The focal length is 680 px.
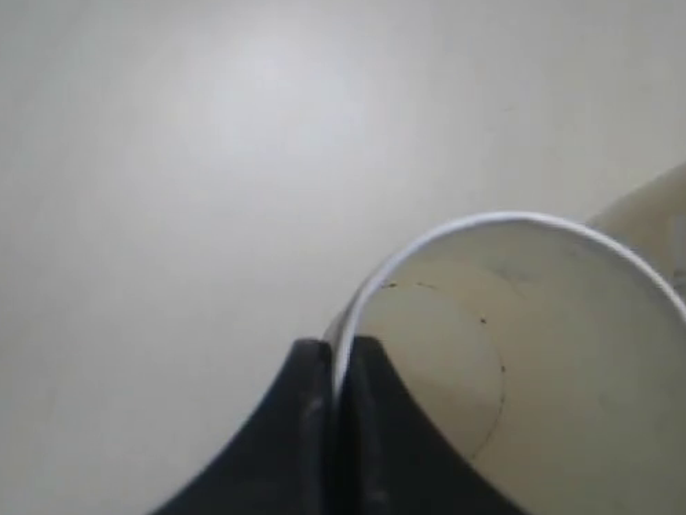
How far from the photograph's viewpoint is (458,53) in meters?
0.39

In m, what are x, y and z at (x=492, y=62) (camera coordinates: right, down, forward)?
(0.089, -0.116, 0.397)

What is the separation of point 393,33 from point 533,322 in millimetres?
253

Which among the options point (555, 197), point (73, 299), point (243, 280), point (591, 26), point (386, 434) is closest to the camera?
point (386, 434)

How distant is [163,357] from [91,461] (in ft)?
0.15

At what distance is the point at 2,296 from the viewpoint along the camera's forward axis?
268 mm

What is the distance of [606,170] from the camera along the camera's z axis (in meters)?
0.41

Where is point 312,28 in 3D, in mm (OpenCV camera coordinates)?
(-17, -123, 355)

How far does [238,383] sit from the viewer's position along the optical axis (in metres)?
0.29

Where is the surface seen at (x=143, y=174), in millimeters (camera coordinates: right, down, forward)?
(-89, -37, 301)

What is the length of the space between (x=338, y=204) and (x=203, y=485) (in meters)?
0.26

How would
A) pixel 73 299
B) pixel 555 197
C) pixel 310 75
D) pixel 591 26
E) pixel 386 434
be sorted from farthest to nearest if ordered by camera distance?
pixel 591 26
pixel 555 197
pixel 310 75
pixel 73 299
pixel 386 434

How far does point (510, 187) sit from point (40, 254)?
241mm

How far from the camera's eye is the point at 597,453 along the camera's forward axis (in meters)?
0.15

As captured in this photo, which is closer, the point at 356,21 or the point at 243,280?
the point at 243,280

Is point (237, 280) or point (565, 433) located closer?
point (565, 433)

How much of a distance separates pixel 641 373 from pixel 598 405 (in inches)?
0.50

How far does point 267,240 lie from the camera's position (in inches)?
12.40

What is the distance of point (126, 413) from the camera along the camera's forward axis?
0.901 ft

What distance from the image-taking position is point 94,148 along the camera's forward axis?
296 millimetres

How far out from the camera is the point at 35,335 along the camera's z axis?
0.27m

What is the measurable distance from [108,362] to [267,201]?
0.327 ft

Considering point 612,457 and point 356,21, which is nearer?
point 612,457
